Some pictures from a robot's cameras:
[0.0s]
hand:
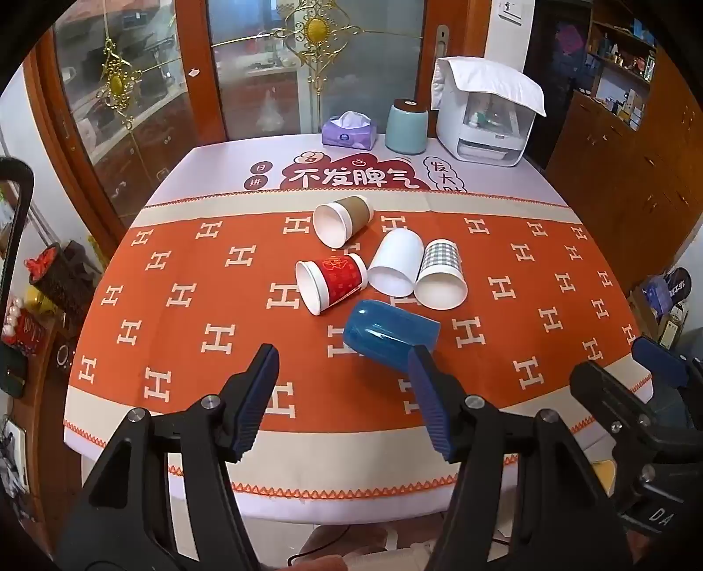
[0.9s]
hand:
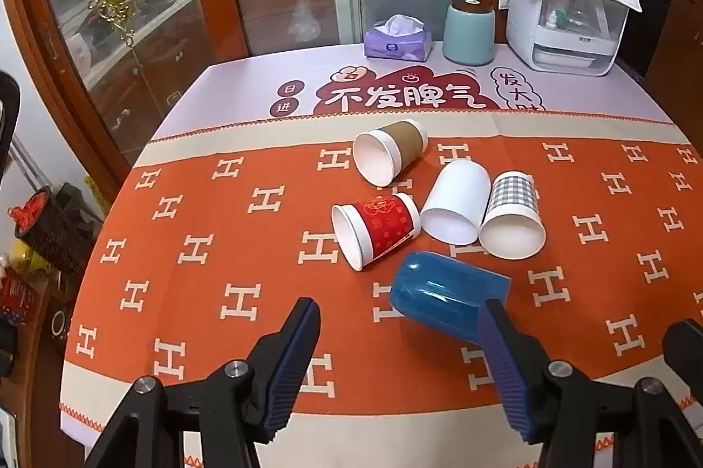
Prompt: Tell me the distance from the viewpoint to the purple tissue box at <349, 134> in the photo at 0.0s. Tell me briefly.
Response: Roughly 25.2 in from the viewpoint.

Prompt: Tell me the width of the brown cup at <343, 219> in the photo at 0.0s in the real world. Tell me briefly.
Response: About 2.6 in across.

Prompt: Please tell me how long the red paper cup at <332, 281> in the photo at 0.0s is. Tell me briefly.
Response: 3.8 in.

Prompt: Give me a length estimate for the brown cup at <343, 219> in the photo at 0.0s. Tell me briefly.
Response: Best guess, 3.8 in.

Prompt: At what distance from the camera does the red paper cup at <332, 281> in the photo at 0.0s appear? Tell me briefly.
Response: Roughly 13.1 in from the viewpoint.

